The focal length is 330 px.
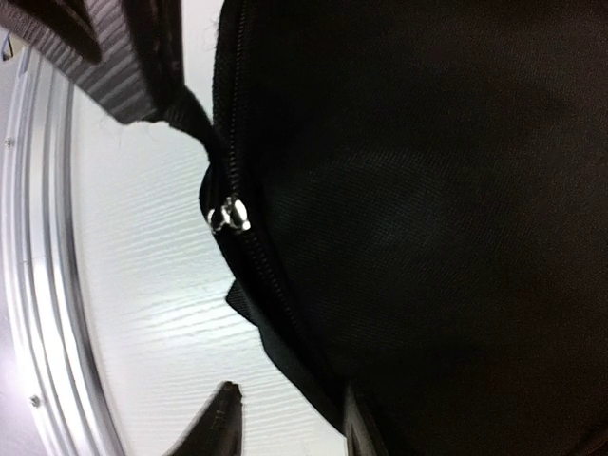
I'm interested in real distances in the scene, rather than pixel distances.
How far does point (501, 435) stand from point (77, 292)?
30.1 cm

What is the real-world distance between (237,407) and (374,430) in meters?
0.040

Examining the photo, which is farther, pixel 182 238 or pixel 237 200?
pixel 182 238

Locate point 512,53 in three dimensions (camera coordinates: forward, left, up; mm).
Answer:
(143, -125, 102)

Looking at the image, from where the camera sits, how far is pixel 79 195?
223 millimetres

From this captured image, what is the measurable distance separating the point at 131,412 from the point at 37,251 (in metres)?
0.151

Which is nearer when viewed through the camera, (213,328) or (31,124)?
(213,328)

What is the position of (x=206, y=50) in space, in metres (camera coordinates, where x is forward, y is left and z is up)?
(0.218, 0.069, 0.136)

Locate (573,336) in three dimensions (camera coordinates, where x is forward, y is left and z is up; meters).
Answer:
(0.131, -0.155, -0.061)

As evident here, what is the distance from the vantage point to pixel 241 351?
188 millimetres

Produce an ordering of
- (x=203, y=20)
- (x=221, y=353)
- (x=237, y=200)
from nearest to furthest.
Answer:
(x=237, y=200)
(x=221, y=353)
(x=203, y=20)

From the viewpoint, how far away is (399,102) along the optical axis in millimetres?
151

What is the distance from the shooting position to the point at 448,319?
145 mm

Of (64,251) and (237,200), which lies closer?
(237,200)

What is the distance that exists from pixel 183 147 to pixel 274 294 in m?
0.151

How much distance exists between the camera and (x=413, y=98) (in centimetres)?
15.0

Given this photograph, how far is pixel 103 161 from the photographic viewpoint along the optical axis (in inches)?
8.75

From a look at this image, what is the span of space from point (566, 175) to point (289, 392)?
20.6 cm

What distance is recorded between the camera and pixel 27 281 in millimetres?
212

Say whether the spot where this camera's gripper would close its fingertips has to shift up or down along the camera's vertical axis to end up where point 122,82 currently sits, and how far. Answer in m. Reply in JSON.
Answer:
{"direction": "up", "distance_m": 0.081}

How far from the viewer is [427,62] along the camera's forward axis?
149 millimetres

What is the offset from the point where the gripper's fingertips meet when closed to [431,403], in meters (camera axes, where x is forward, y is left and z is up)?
(0.046, -0.066, -0.037)

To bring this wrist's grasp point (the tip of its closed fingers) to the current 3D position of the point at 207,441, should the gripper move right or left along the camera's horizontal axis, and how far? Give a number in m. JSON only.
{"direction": "left", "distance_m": 0.023}

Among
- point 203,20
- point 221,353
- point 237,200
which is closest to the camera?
point 237,200

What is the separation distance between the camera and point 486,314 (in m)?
0.143

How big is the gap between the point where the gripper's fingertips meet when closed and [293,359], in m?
0.013
